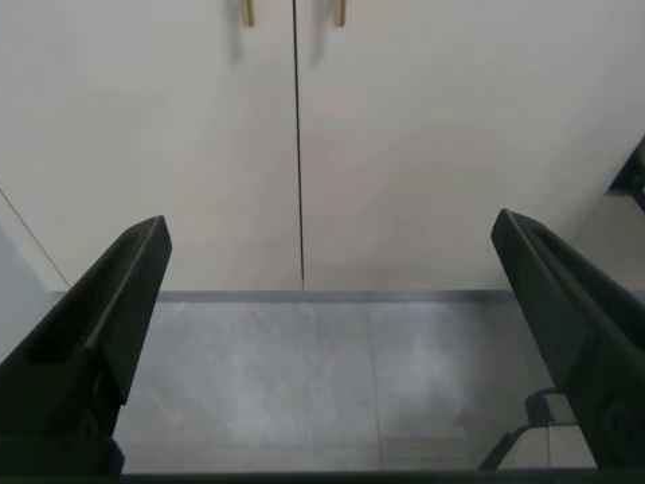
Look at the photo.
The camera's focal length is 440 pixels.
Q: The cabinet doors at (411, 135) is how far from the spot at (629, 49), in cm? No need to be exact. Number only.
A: 22
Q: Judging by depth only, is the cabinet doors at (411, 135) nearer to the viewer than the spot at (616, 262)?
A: Yes.
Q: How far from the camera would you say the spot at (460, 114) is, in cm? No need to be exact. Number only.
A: 48
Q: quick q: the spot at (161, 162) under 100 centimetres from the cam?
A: Yes.
